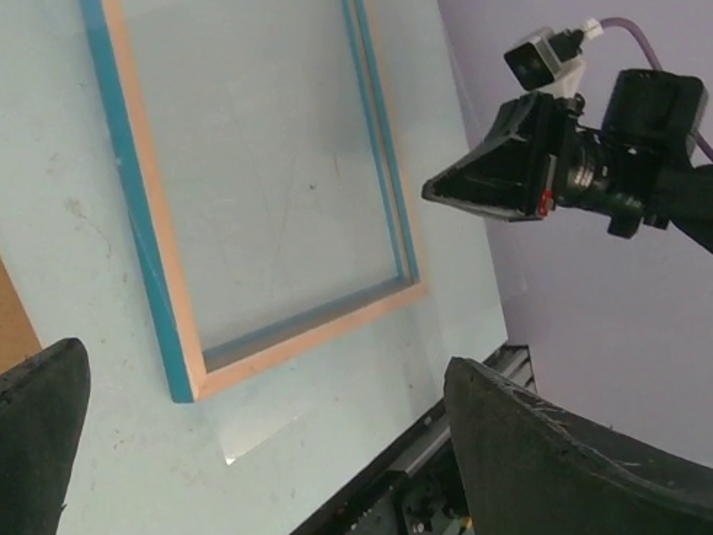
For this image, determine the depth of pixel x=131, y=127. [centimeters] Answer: 36.6
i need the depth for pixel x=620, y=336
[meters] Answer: 0.864
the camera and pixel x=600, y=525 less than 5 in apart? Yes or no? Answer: yes
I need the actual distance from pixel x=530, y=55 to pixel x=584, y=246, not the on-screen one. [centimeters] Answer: 38.3
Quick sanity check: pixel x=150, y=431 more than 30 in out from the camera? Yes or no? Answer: no
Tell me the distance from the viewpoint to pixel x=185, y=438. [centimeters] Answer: 38.9
